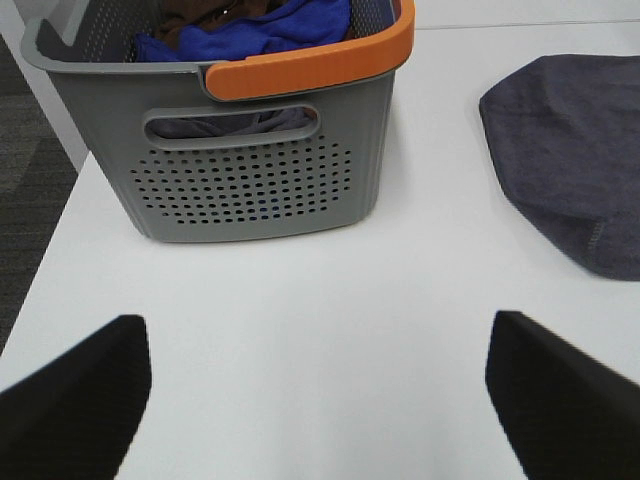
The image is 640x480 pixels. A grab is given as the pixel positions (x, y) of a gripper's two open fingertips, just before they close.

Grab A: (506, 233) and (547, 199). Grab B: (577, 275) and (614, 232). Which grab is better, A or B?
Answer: B

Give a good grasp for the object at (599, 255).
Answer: [[535, 248], [574, 203]]

